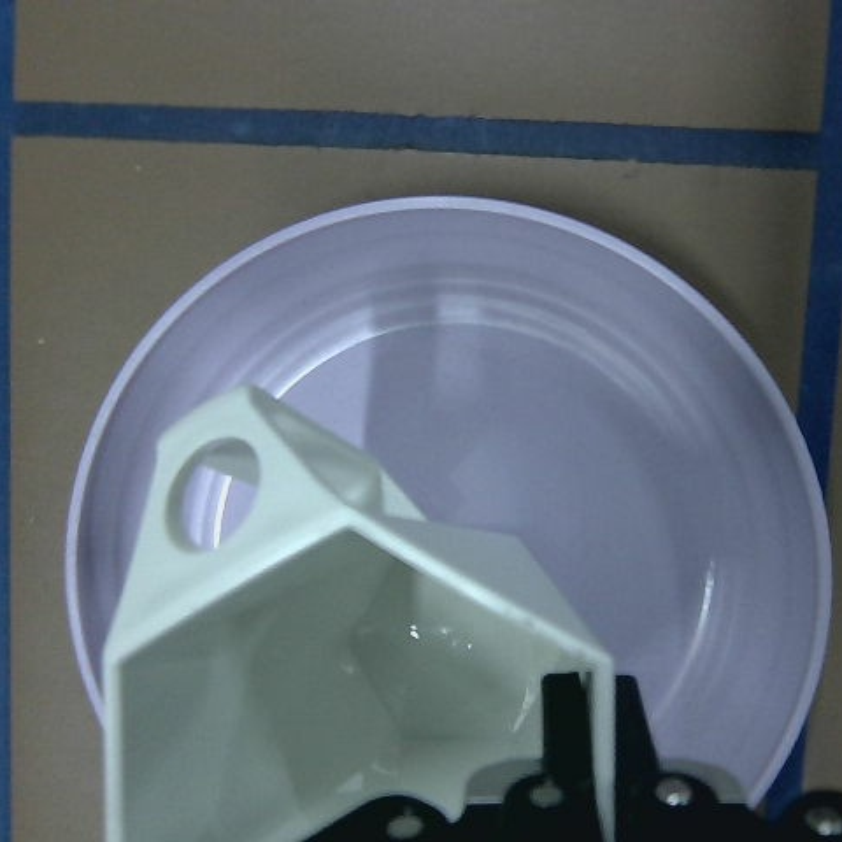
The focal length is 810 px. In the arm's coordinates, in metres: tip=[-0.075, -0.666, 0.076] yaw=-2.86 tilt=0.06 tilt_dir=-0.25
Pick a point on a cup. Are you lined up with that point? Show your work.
Cup: pixel (321, 614)
Spot straight below the gripper: (592, 612)
Gap right in the picture ≈ -0.066 m
Gap up in the picture ≈ 0.008 m
Picture right, in the arm's axes = (cos(yaw), sin(yaw)) = (cos(-2.86), sin(-2.86)) = (-0.961, -0.278)
Picture up, in the arm's axes = (-sin(yaw), cos(yaw)) = (0.278, -0.961)
Move = gap right × picture right + gap up × picture up = -0.066 × (-0.961, -0.278) + 0.008 × (0.278, -0.961) = (0.066, 0.011) m
Goal = tip + move = (-0.075, -0.666) + (0.066, 0.011) = (-0.009, -0.655) m
Distance to move = √(0.066² + 0.011²) = 0.067 m
Lined up (within 0.02 m)? 0.067 ≥ 0.02, so no
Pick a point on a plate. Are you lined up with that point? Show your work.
Plate: pixel (670, 404)
Spot straight below the gripper: (592, 612)
Gap right in the picture ≈ 0.021 m
Gap up in the picture ≈ 0.058 m
Picture right, in the arm's axes = (cos(yaw), sin(yaw)) = (cos(-2.86), sin(-2.86)) = (-0.961, -0.278)
Picture up, in the arm's axes = (-sin(yaw), cos(yaw)) = (0.278, -0.961)
Move = gap right × picture right + gap up × picture up = 0.021 × (-0.961, -0.278) + 0.058 × (0.278, -0.961) = (-0.004, -0.062) m
Goal = tip + move = (-0.075, -0.666) + (-0.004, -0.062) = (-0.079, -0.728) m
Distance to move = √((-0.004)² + (-0.062)²) = 0.062 m
Lined up (within 0.02 m)? 0.062 ≥ 0.02, so no
